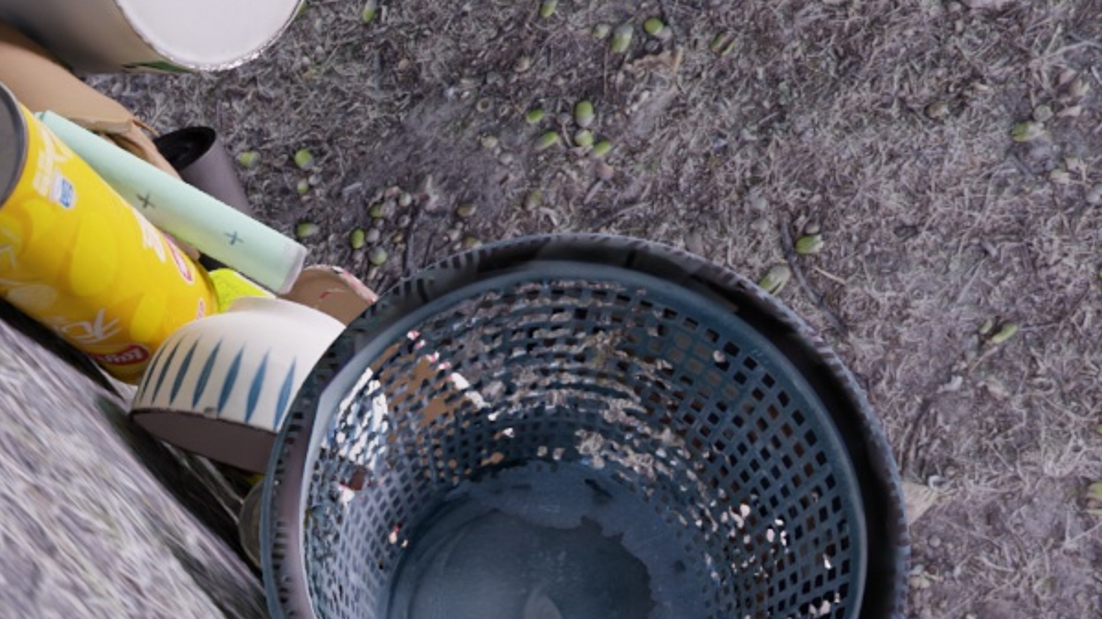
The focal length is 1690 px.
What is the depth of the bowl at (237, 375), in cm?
76.3
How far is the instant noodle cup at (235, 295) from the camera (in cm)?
96.0
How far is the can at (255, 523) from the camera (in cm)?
78.4
